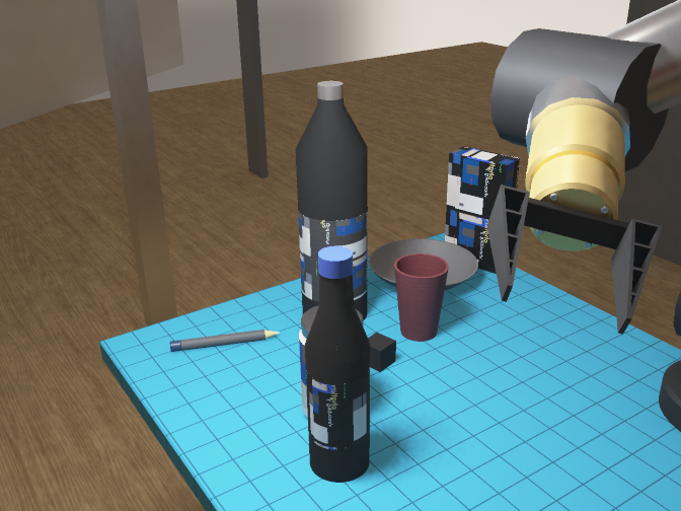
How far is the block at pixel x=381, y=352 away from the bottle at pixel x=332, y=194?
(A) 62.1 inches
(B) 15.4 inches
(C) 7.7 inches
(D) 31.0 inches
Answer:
C
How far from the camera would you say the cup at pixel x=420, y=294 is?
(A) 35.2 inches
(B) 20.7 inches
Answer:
A
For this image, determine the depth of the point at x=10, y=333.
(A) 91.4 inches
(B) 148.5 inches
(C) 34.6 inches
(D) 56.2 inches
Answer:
A
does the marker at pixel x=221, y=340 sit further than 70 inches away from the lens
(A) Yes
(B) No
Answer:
B
